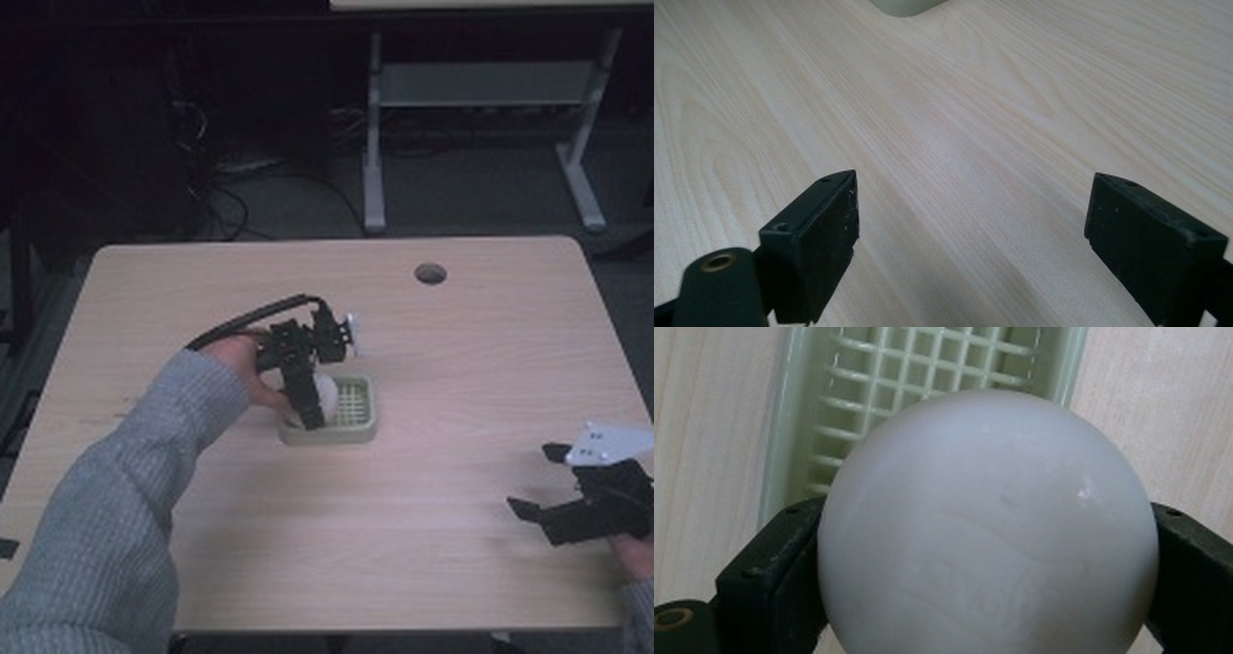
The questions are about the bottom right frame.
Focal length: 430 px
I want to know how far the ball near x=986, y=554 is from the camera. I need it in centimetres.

7.2cm

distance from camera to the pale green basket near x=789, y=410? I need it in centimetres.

12.6cm

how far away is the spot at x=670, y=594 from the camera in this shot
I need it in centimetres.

16.9cm

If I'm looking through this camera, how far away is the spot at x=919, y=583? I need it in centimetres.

7.3cm

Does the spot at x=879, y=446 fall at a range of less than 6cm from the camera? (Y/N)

N

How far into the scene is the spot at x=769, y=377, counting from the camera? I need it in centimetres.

15.6cm

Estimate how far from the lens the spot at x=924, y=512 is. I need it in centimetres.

7.1cm

